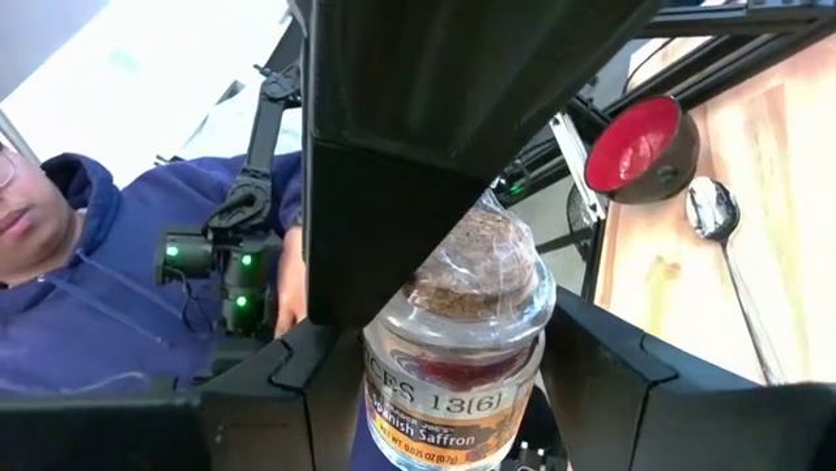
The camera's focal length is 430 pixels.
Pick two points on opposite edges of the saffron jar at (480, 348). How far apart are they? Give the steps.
Physical span ≈ 3.5 cm
Edge pixels: (376, 315), (539, 367)
Apparent span = √((539 - 376)² + (367 - 315)²) = 171 px
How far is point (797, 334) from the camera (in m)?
0.289
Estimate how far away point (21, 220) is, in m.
0.392
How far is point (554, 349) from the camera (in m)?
0.088
